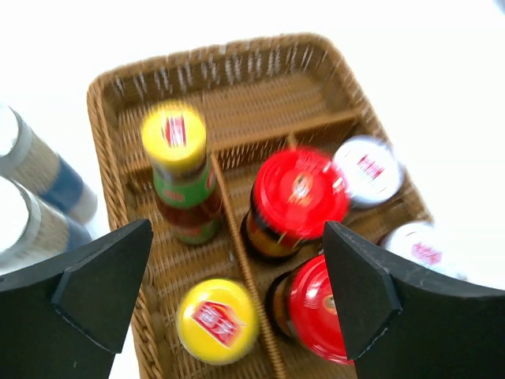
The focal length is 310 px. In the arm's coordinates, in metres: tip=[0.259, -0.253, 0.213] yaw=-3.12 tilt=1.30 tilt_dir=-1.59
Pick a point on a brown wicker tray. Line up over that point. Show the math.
Brown wicker tray: at (269, 95)
Where the gripper would land: (215, 281)
Offset right in the picture ≈ 0.059 m
Offset up in the picture ≈ 0.235 m
Picture right, in the arm's axes = (cos(yaw), sin(yaw)) = (cos(-3.12), sin(-3.12)) = (-1.000, -0.022)
Picture up, in the arm's axes = (-sin(yaw), cos(yaw)) = (0.022, -1.000)
Move = offset right × picture right + offset up × picture up = 0.059 × (-1.000, -0.022) + 0.235 × (0.022, -1.000) = (-0.054, -0.236) m
Goal = tip + move = (0.259, -0.253) + (-0.054, -0.236) = (0.205, -0.489) m
Distance to move = √((-0.054)² + (-0.236)²) = 0.242 m
Lined up before moving (within 0.02 m)? 0.242 ≥ 0.02, so no
